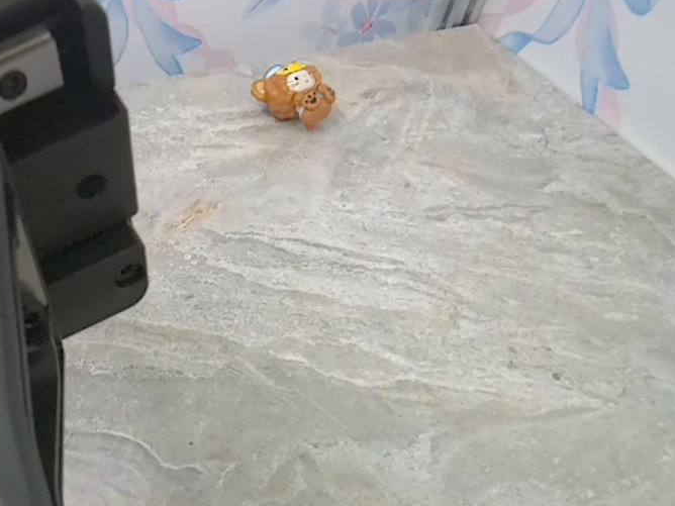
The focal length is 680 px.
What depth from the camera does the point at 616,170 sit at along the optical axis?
72.8 cm

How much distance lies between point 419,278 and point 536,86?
1.033 ft

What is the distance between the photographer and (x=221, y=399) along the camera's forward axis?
43.8cm

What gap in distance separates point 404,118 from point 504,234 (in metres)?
0.158

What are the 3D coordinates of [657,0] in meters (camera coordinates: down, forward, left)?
(-0.191, 0.771, -0.247)

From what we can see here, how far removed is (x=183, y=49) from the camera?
0.778 m

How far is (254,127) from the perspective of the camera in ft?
2.200

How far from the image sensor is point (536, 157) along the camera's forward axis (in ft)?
2.359

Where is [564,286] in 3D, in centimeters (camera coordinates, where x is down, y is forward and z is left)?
(2.8, 59.8, -15.2)

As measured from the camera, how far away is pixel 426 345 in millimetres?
520

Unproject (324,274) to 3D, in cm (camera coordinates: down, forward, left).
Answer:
(1.5, 54.8, 1.3)

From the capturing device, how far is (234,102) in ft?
2.282

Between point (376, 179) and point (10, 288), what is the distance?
1.836 ft

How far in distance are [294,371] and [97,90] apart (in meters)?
0.351

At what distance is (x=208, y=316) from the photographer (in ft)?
1.601

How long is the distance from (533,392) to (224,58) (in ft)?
1.593

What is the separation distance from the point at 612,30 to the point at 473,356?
0.400 metres

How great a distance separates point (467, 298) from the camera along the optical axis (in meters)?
0.564
